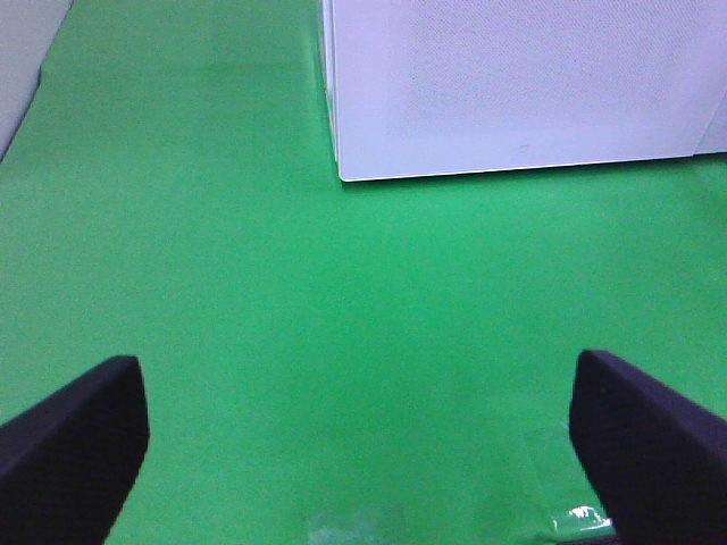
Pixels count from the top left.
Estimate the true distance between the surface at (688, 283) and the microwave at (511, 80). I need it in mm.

roughly 225 millimeters

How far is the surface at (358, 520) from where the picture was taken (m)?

About 0.349 meters from the camera.

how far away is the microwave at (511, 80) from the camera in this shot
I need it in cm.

47.7 centimeters, roughly.

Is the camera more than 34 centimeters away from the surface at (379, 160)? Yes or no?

yes

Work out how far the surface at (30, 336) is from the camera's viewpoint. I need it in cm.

Roughly 44.3 centimeters.

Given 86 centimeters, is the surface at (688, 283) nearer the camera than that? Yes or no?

yes

